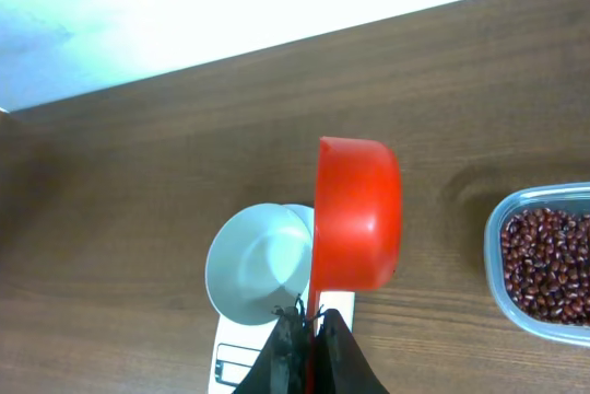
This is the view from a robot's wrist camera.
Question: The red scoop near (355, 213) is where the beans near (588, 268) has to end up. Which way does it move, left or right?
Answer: left

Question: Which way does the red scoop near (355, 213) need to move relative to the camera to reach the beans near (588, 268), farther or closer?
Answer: farther

